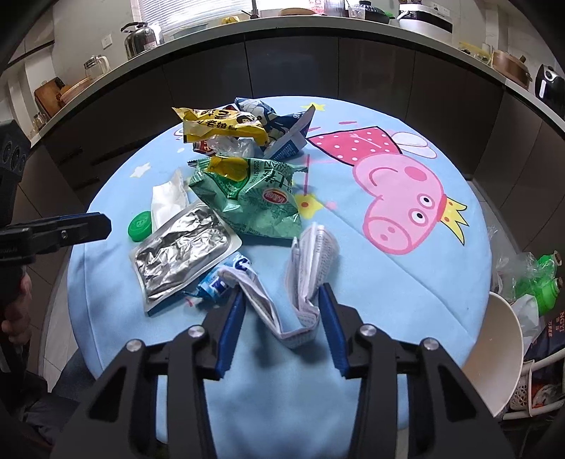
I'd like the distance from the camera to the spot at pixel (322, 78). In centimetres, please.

approximately 65.9 cm

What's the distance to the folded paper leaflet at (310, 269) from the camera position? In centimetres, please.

approximately 11.6 cm

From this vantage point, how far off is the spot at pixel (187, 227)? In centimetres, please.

approximately 16.8 cm

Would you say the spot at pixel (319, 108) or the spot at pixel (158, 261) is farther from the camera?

the spot at pixel (319, 108)

